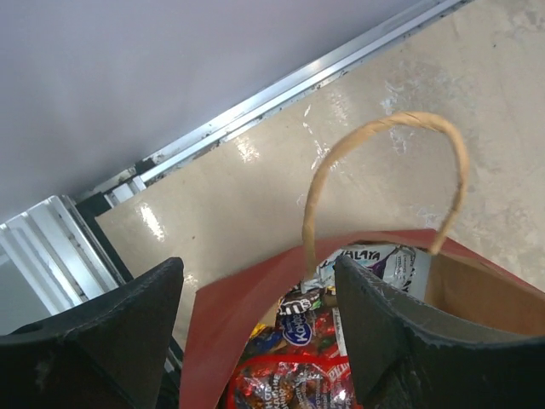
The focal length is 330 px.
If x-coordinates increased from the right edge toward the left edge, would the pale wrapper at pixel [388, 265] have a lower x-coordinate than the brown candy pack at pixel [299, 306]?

Yes

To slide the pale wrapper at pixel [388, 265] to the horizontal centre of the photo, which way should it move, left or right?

Left

